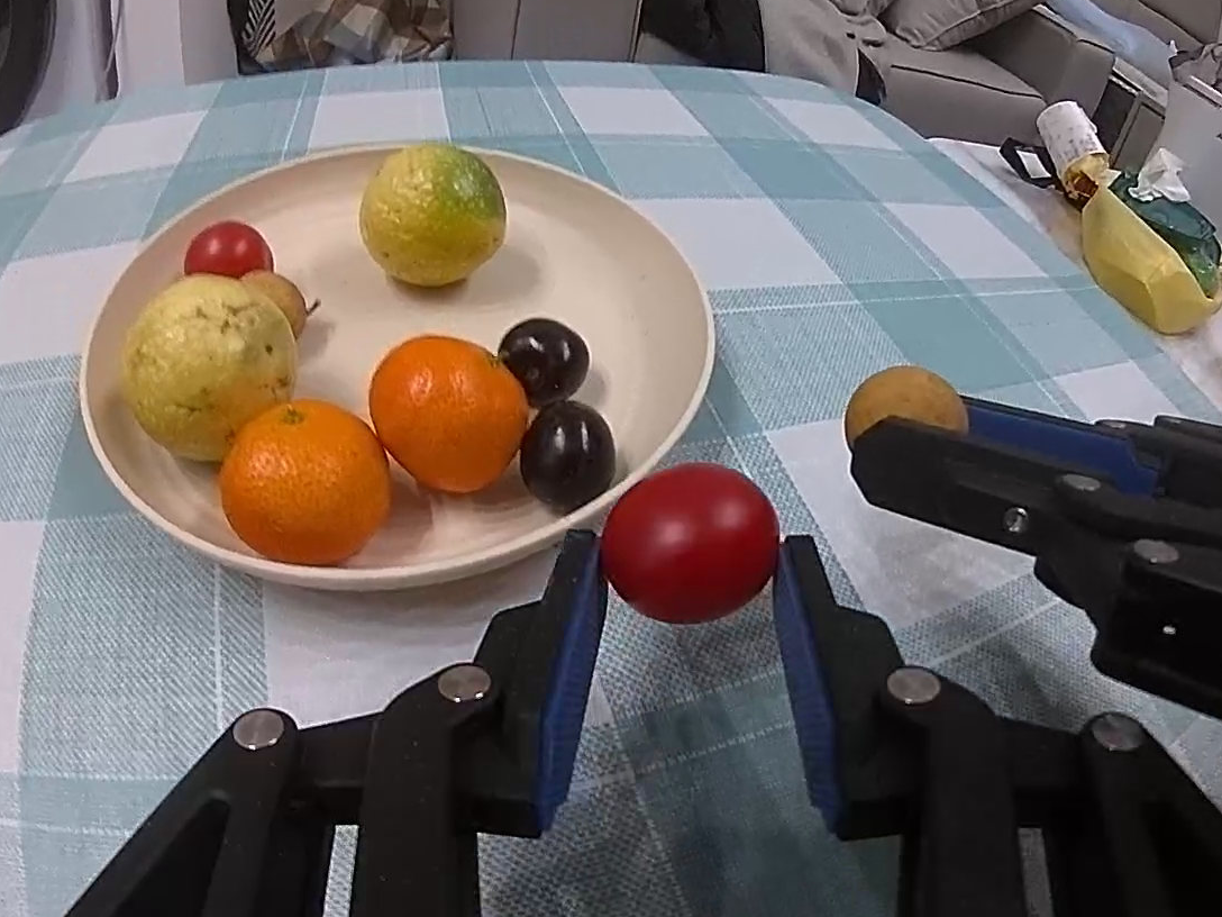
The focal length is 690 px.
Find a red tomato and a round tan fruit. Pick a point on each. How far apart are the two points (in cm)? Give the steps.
Red tomato: pixel (692, 543), depth: about 10.9 cm
Round tan fruit: pixel (904, 391), depth: about 14.5 cm
Difference in the image plane: about 5.2 cm
Depth difference = 14.5 - 10.9 = 3.6 cm
Total distance = sqrt(difference in the image plane^2 + depth difference^2) = sqrt(5.2^2 + 3.6^2) = 6.3 cm
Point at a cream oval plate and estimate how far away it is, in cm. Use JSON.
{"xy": [580, 259], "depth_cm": 25.3}
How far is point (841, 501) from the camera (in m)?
0.199
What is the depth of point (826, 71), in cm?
101.3
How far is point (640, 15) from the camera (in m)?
0.910
